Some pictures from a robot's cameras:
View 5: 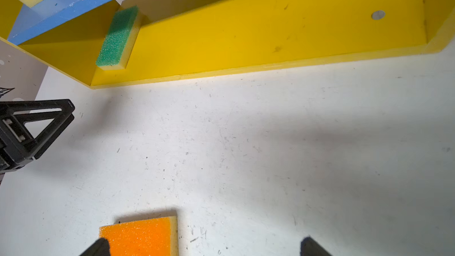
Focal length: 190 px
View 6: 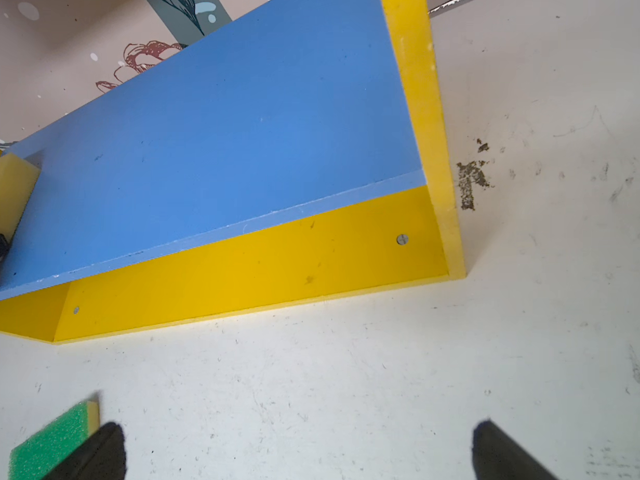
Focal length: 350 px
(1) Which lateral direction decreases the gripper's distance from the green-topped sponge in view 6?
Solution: left
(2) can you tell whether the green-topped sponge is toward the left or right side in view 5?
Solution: left
